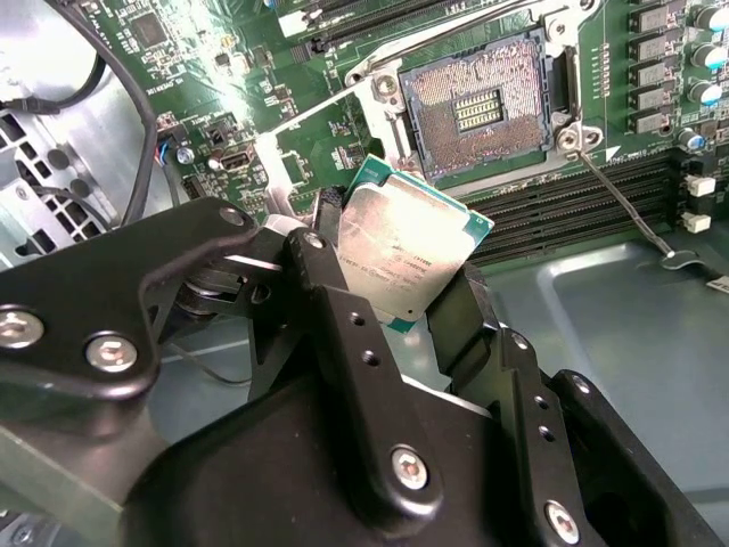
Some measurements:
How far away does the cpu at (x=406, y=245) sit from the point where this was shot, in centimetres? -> 14.4 centimetres
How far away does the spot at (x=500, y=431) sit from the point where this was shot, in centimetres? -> 9.1 centimetres
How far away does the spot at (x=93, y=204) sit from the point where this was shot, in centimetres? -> 24.2 centimetres
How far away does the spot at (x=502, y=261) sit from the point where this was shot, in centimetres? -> 24.2 centimetres
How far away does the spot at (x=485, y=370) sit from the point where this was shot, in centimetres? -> 11.3 centimetres
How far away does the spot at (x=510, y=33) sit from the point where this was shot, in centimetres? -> 17.8 centimetres
